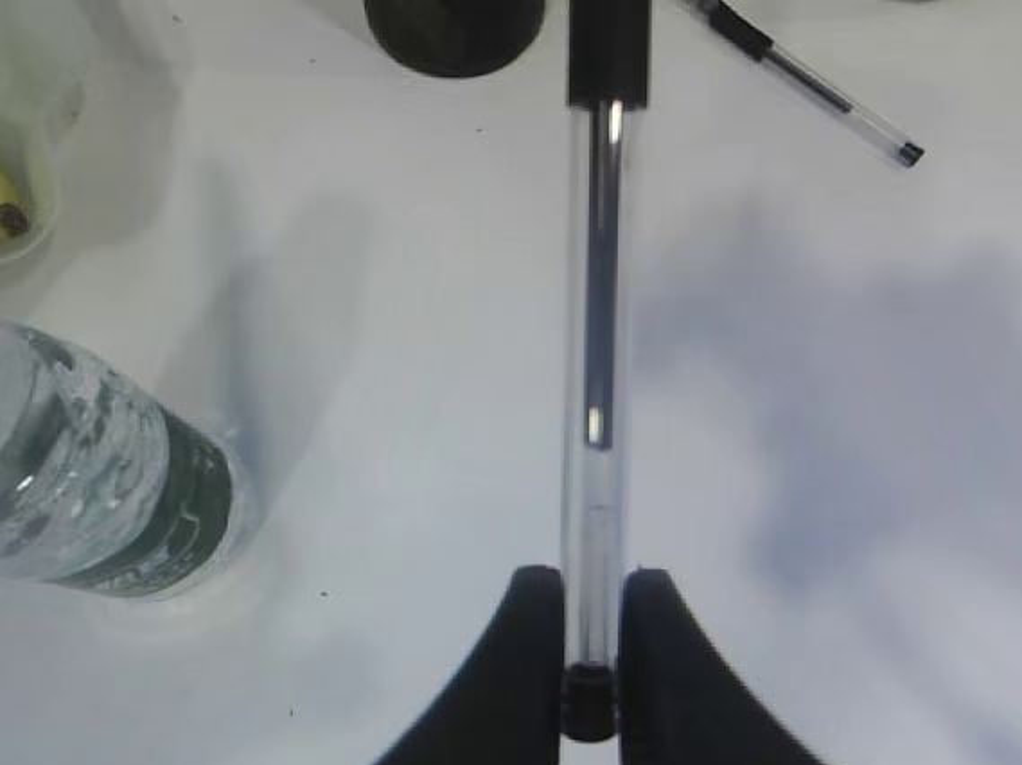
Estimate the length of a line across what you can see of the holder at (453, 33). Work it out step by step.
Physical size ≈ 6.9 cm
Edges: (374, 39), (534, 39)
Size in pixels = 534 − 374 = 160 px
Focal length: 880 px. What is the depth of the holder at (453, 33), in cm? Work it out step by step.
Depth = focal length × physical size ÷ size in pixels = 880 × 6.9 ÷ 160 = 38.0 cm
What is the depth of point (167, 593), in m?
0.294
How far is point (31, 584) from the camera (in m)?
0.314
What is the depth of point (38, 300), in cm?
34.7
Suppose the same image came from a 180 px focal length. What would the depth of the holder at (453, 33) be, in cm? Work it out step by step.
Depth = focal length × physical size ÷ size in pixels = 180 × 6.9 ÷ 160 = 7.8 cm
